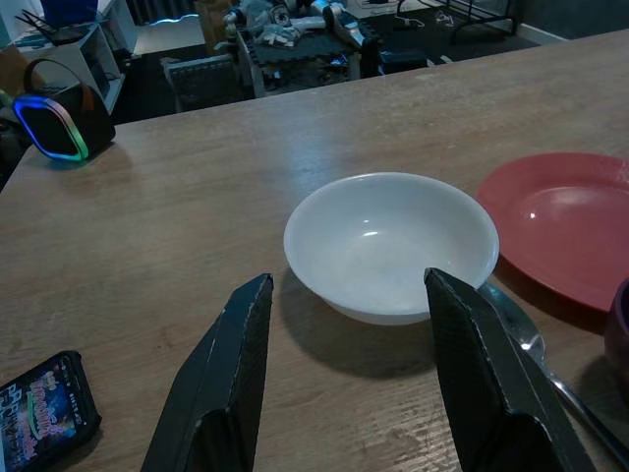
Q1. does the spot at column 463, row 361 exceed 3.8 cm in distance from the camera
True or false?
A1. True

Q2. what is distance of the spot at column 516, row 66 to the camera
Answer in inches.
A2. I'd say 24.3 in.

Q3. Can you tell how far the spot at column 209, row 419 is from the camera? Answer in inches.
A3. Looks like 2.5 in.

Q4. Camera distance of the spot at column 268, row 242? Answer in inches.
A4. The spot at column 268, row 242 sits about 14.4 in away.

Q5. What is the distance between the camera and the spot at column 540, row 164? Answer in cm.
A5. 39.2 cm or so.

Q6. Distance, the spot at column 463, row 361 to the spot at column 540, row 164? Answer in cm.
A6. Just about 37.4 cm.

